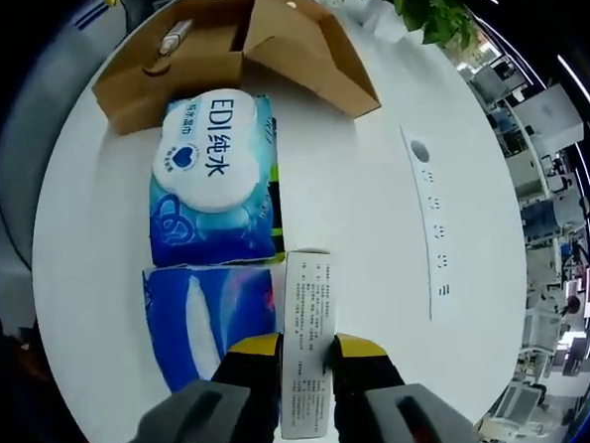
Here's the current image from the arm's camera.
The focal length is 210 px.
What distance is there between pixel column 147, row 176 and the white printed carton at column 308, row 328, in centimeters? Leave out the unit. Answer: 20.4
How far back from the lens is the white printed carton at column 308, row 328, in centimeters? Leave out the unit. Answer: 9.6
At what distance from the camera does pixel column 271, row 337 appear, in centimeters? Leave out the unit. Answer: 9.5
